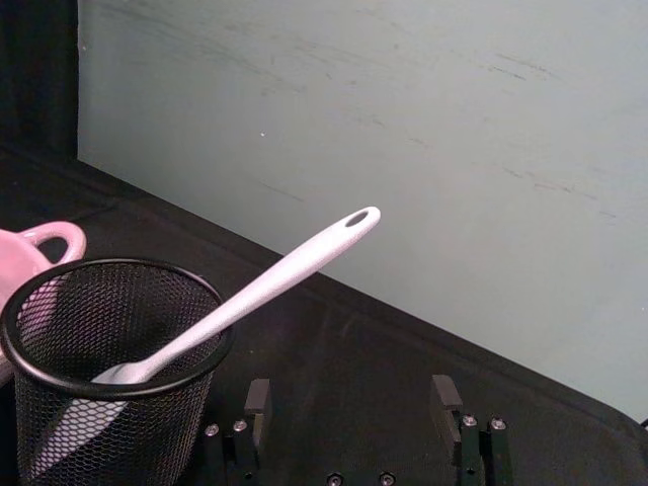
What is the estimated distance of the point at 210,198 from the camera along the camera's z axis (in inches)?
32.51

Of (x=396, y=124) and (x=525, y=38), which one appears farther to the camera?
(x=396, y=124)

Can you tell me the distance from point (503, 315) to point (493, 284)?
0.066 metres

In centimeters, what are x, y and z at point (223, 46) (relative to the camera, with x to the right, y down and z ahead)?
(-17.7, -34.9, 70.1)

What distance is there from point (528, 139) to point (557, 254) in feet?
0.657

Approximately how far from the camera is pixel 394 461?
280 mm

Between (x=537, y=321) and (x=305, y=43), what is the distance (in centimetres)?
63.1

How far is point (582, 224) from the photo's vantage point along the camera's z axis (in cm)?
63.2

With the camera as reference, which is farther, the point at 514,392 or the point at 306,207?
the point at 306,207

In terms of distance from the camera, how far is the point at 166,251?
391 mm

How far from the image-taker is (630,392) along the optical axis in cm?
70.8

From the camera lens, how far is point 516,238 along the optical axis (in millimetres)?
670

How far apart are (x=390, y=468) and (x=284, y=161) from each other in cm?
57.5

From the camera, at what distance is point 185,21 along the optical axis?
2.319 feet

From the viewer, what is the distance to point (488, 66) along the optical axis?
1.942 ft

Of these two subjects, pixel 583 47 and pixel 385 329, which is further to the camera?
pixel 583 47

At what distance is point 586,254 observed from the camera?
0.646 metres

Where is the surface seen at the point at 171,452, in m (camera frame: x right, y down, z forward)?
(-0.070, 0.096, 0.182)

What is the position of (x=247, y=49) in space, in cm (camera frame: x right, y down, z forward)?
(-13.2, -33.9, 69.1)

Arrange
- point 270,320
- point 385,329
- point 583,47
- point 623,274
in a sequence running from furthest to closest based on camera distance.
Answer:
point 623,274
point 583,47
point 385,329
point 270,320

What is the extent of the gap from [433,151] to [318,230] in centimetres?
25.8

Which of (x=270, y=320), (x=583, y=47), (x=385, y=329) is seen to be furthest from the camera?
(x=583, y=47)

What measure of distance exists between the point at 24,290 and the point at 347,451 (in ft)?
0.723
